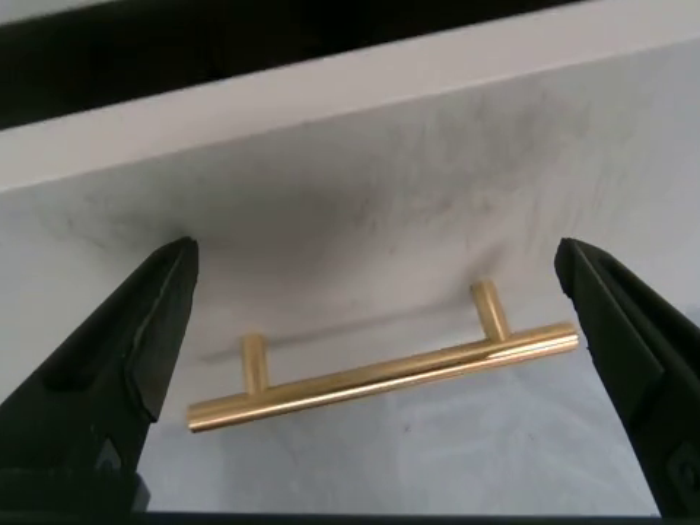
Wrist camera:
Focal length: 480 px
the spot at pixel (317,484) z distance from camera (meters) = 0.609
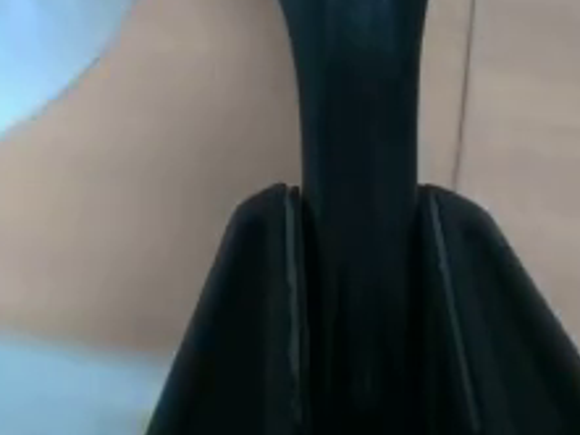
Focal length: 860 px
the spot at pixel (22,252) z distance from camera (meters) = 0.247
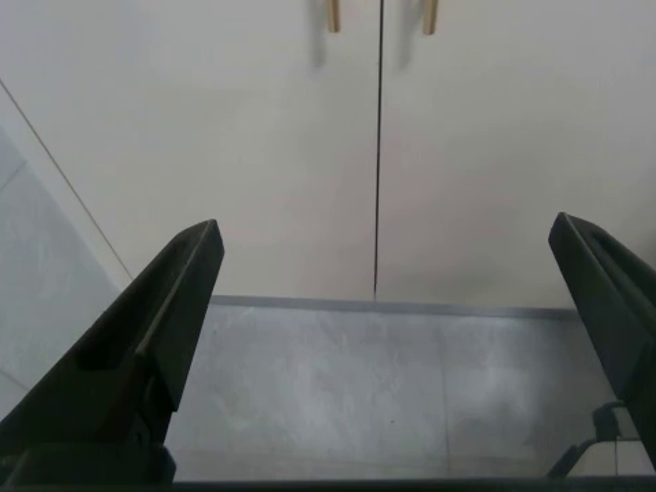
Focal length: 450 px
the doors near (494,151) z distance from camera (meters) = 0.500
